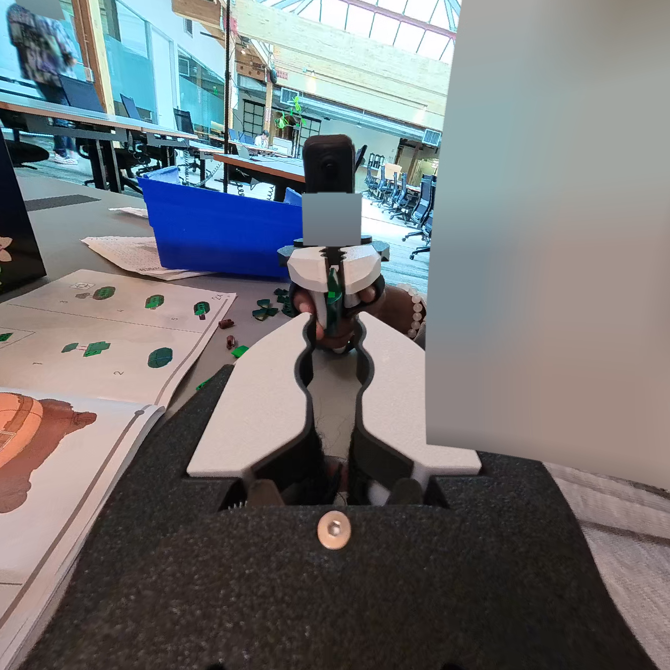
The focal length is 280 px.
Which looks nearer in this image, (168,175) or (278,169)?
(168,175)

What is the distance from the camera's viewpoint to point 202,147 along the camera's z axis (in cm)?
366.5

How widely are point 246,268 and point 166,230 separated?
3.99 inches

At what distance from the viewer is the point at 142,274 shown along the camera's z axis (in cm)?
34.7

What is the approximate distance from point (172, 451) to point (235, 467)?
17 mm

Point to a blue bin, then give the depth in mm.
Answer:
[217,232], 354 mm

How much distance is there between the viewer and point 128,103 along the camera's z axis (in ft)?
12.214

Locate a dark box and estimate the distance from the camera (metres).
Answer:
[14,235], 0.257 metres

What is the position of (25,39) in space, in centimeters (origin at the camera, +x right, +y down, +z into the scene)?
(-307.9, -294.3, 280.1)

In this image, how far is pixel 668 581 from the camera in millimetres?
124

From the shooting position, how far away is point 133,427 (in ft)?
0.534

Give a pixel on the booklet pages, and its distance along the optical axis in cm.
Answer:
(90,344), 22.6 cm

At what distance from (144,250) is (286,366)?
0.427 m

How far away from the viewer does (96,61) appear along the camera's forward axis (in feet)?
10.429

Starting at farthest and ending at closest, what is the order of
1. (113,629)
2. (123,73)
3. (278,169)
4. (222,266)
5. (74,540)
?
(123,73), (278,169), (222,266), (74,540), (113,629)

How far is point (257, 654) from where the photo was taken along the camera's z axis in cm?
3.8

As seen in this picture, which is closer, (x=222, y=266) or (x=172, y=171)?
(x=222, y=266)

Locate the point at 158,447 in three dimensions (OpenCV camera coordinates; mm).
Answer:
(-43, 28, 68)

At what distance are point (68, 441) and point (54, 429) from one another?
1.1 cm

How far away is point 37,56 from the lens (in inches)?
112.24
